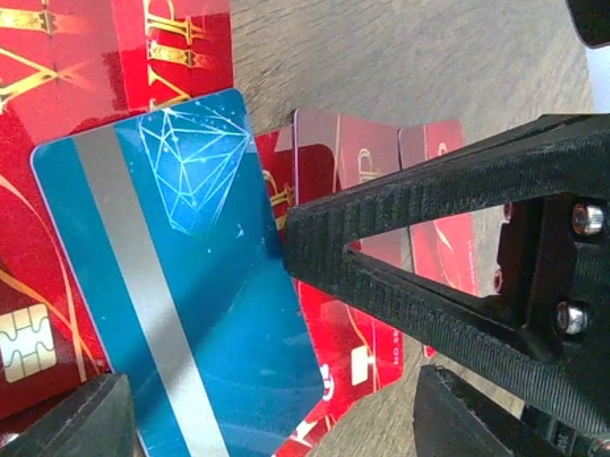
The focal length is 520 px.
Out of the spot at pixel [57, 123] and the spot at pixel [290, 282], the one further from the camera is the spot at pixel [290, 282].
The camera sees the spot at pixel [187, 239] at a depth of 10.8 cm.
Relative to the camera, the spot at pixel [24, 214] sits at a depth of 8.1 cm.
